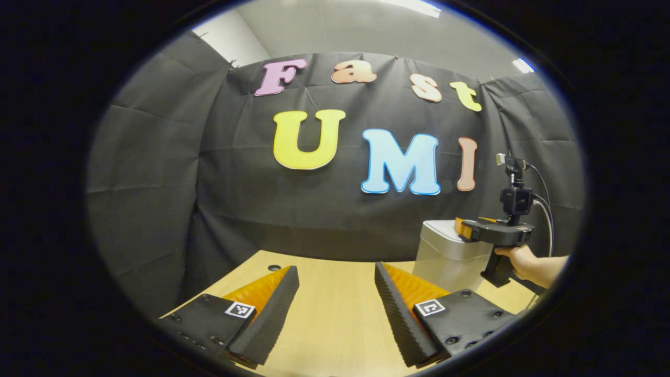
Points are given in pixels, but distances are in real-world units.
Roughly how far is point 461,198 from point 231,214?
113.4cm

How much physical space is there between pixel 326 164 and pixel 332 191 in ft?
0.427

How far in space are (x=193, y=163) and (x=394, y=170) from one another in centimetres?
108.7

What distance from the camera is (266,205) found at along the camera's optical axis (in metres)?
0.725

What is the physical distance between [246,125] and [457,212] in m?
1.134

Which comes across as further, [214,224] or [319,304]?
[214,224]

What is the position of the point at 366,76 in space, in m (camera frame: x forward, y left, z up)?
(0.630, -0.159, 0.662)

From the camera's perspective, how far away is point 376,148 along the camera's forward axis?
0.665 meters

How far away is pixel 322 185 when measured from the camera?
27.62 inches

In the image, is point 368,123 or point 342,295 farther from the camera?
point 368,123

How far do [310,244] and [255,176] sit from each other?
44.1 centimetres

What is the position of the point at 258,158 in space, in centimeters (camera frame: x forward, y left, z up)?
(71.4, 35.6, 18.6)

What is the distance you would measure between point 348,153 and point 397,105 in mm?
361

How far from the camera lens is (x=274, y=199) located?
0.720m

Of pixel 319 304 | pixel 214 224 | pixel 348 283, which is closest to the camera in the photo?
pixel 319 304

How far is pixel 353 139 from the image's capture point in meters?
0.681

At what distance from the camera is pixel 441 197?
0.623 m

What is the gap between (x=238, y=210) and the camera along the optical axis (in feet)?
2.430

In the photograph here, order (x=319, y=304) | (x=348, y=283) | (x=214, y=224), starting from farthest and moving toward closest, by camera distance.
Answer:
(x=214, y=224)
(x=348, y=283)
(x=319, y=304)

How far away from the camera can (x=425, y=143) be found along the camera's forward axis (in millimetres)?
635

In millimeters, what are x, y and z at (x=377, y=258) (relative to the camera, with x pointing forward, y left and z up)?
(711, -200, -344)

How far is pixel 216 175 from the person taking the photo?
740 millimetres
